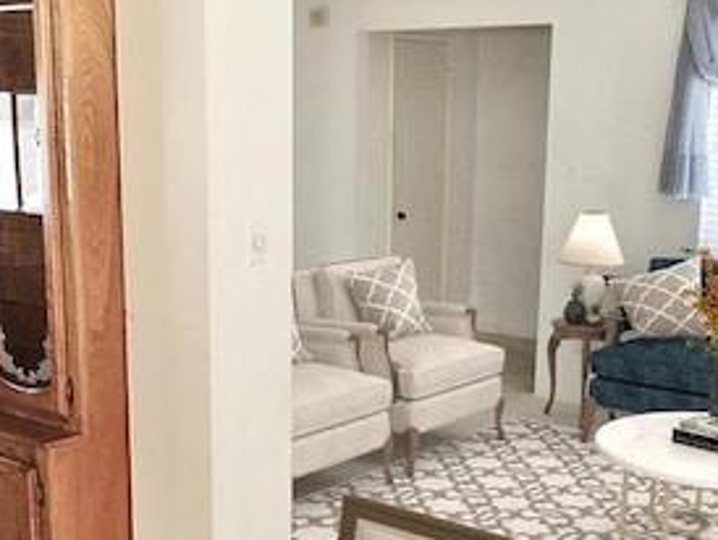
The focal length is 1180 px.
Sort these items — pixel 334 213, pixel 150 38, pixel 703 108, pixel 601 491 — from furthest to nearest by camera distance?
pixel 334 213
pixel 703 108
pixel 601 491
pixel 150 38

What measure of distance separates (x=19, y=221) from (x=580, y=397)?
413cm

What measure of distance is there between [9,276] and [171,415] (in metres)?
0.62

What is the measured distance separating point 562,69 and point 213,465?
4359 millimetres

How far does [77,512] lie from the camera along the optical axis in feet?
10.2

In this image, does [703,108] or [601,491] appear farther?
[703,108]

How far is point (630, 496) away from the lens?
5.11 m

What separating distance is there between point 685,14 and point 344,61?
2.37 m

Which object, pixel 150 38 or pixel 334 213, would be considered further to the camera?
pixel 334 213

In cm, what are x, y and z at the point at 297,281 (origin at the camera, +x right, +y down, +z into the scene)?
(-30, 6, 575)

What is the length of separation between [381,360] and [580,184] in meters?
1.98

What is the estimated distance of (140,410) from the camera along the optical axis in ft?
10.4

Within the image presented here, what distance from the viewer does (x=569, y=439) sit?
6.07m

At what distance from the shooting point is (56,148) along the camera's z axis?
3028mm

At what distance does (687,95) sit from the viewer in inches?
243

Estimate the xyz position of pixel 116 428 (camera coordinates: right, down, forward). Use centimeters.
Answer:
(-66, 43, 319)

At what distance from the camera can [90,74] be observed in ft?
9.93

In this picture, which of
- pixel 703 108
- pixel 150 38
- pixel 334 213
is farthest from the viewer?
pixel 334 213

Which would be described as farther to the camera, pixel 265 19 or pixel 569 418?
pixel 569 418

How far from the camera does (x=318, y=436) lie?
4.91 metres

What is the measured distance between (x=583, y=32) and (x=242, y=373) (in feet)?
13.9

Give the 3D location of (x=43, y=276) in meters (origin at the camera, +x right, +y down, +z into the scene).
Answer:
(-0.83, 0.02, 3.13)

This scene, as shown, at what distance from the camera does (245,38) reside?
2974mm
